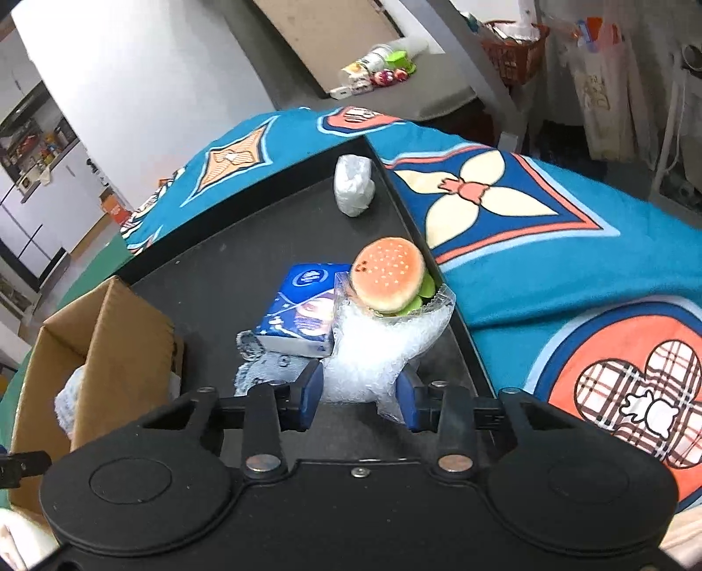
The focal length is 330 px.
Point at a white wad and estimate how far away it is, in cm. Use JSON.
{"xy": [353, 187], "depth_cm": 26.1}
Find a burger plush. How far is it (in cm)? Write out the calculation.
Location: (388, 275)
Opposite edges: (355, 293), (424, 260)
Size in the image = √((424 - 355)² + (293 - 260)²) = 76 px
Actual size ≈ 4.8 cm
Distance from the camera = focal length × actual size / size in the image = 330 × 4.8 / 76 = 20.8 cm
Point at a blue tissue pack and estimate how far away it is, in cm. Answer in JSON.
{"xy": [303, 314], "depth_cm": 20.6}
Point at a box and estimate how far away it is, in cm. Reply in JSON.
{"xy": [110, 334], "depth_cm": 17.8}
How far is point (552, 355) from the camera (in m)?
0.17
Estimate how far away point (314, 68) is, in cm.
62.5
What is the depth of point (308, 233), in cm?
29.8
